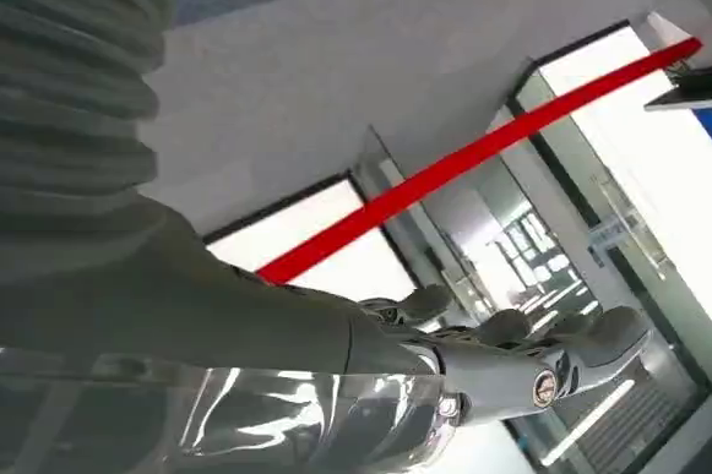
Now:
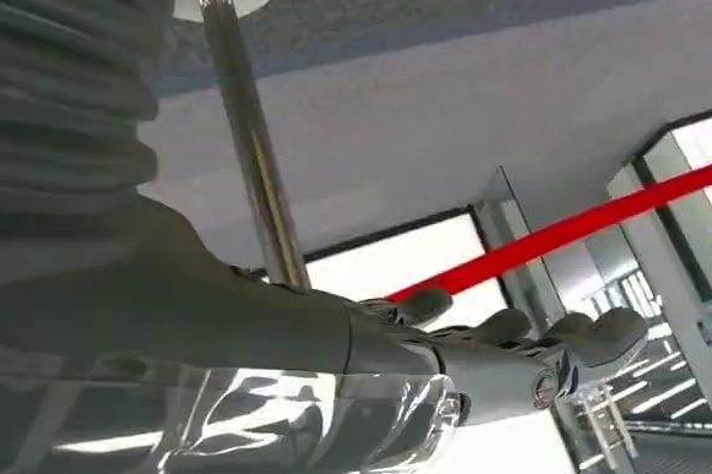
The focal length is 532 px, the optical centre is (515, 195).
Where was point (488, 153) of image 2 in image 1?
[354, 115]
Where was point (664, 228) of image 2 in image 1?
[546, 164]
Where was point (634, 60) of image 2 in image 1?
[487, 1]
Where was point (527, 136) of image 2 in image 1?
[392, 92]
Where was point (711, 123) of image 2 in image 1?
[575, 55]
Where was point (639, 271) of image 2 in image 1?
[533, 209]
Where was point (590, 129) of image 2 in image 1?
[456, 76]
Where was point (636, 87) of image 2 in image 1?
[495, 29]
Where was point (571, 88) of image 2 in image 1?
[428, 37]
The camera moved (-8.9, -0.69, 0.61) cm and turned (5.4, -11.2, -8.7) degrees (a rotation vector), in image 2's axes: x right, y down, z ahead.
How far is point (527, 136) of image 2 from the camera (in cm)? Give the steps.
Same point in image 1: (392, 92)
Lens distortion: small
Without the rotation = (392, 92) rotated by (-5.4, 11.2, 8.7) degrees = (511, 136)
Shift in x = 511 - 527 = -16 px
Pixels from centre = 511 - 515 = -4 px
Depth = (focal length * move right - pixels from centre * move ahead) / shift = (532 * (-8.9) - (-4) * 0.61) / (-16) = (-4734.8 - (-2.44)) / (-16) = -4732.36 / (-16) = 295.8 cm
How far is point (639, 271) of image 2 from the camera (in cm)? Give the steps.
Same point in image 1: (533, 209)
Lens distortion: small
Without the rotation = (533, 209) rotated by (-5.4, 11.2, 8.7) degrees = (633, 271)
Shift in x = 633 - 639 = -6 px, too small to triangulate
Depth ≈ 487.1 cm
